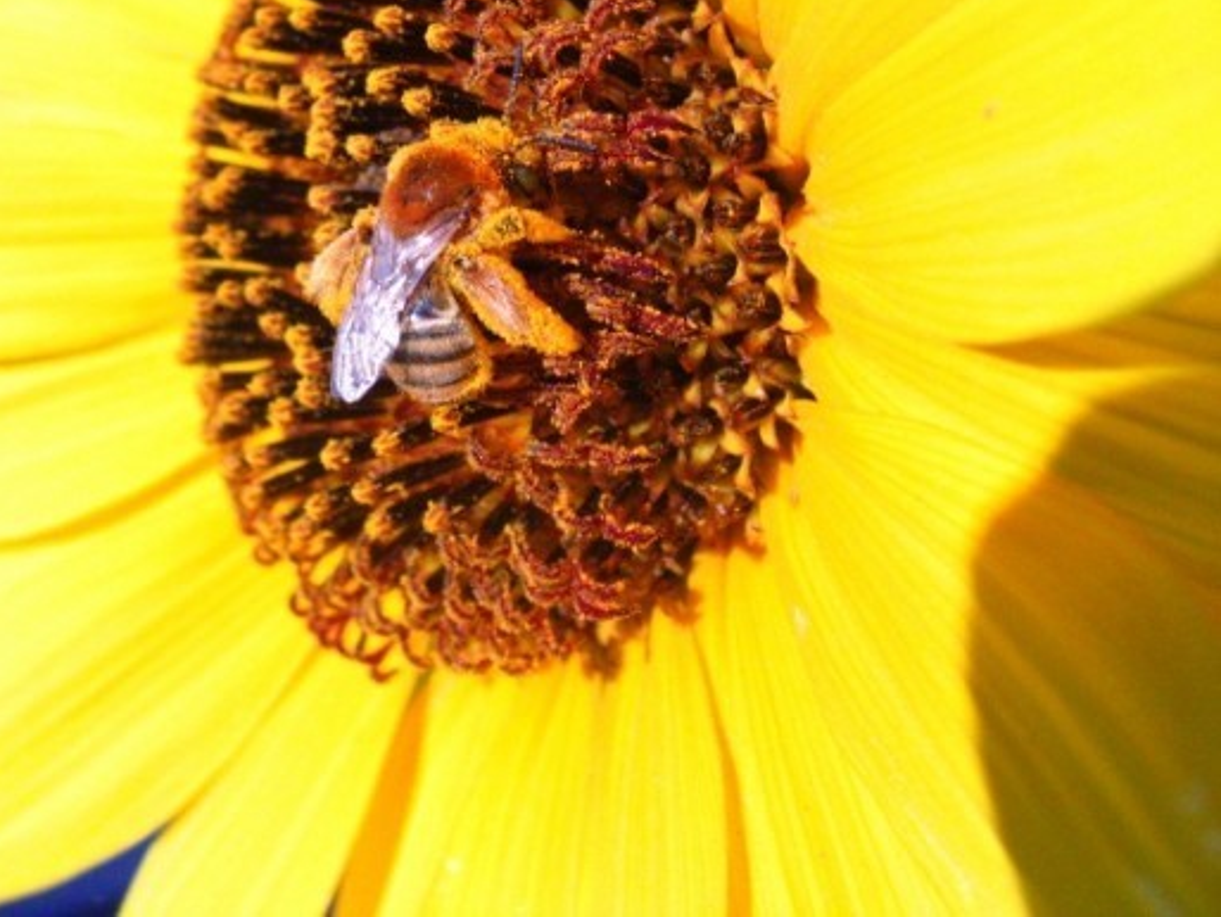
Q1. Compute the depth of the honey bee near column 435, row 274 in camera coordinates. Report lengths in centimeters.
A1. 11.6

